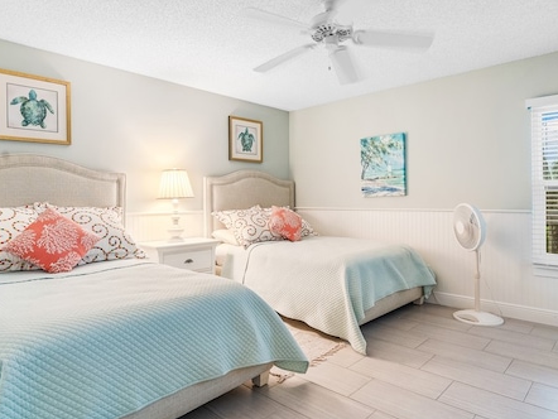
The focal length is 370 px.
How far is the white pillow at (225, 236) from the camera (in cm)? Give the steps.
Endpoints: (211, 236), (238, 242)
Real span ~ 28.9 cm
Span in the image = sqrt((238 - 211)**2 + (242 - 236)**2) = 28 px
Depth = focal length * real span / span in the image = 370 * 28.9 / 28 = 381.9 cm
